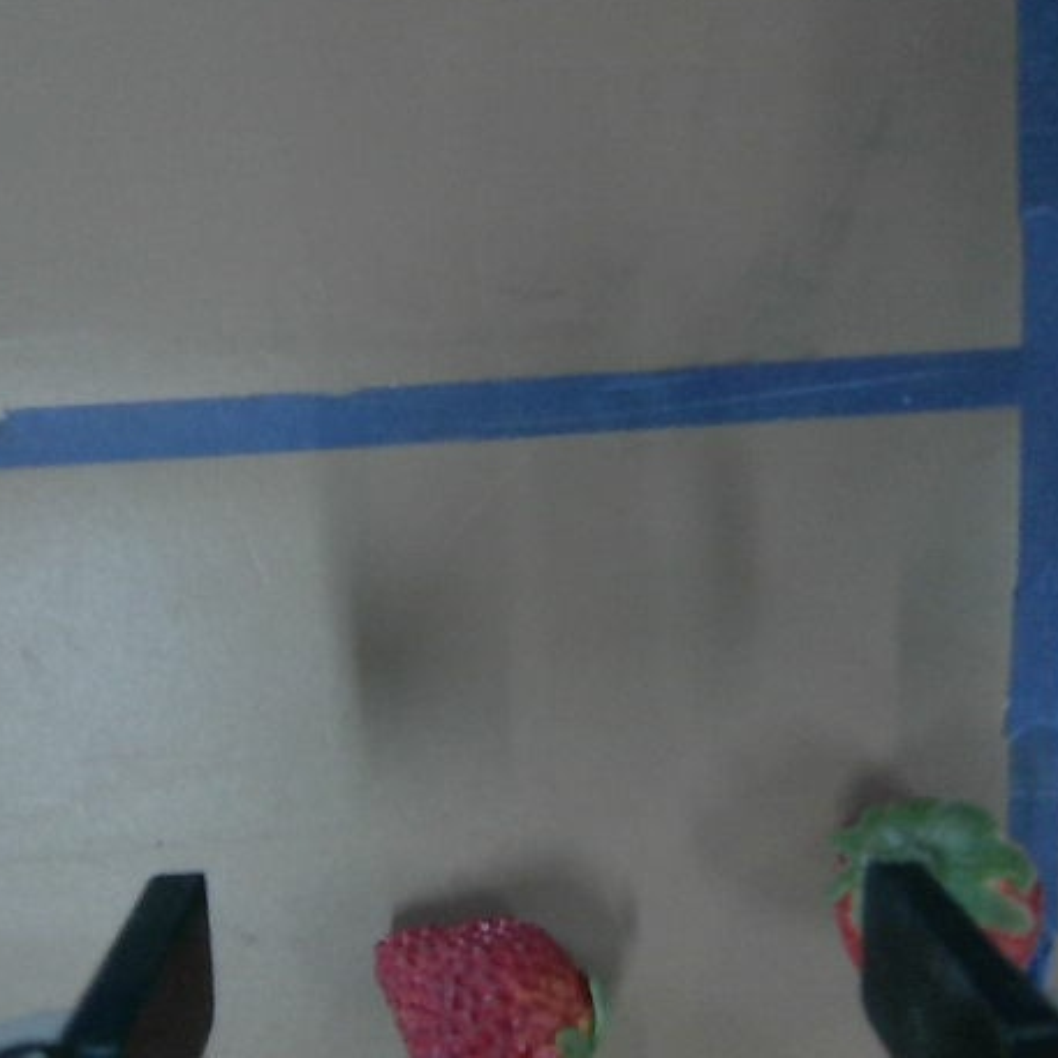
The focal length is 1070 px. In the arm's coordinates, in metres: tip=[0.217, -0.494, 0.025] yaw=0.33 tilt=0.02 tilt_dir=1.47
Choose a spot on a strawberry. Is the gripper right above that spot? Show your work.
Strawberry: at (487, 987)
Spot straight below the gripper: (516, 817)
Offset right in the picture ≈ -0.006 m
Offset up in the picture ≈ -0.020 m
Picture right, in the arm's axes = (cos(yaw), sin(yaw)) = (cos(0.33), sin(0.33)) = (0.946, 0.324)
Picture up, in the arm's axes = (-sin(yaw), cos(yaw)) = (-0.324, 0.946)
Move = offset right × picture right + offset up × picture up = -0.006 × (0.946, 0.324) + (-0.020) × (-0.324, 0.946) = (0.001, -0.021) m
Target = tip + move = (0.217, -0.494) + (0.001, -0.021) = (0.218, -0.515) m
Distance to move = √(0.001² + (-0.021)²) = 0.021 m
Lined up (within 0.02 m)? 0.021 ≥ 0.02, so no
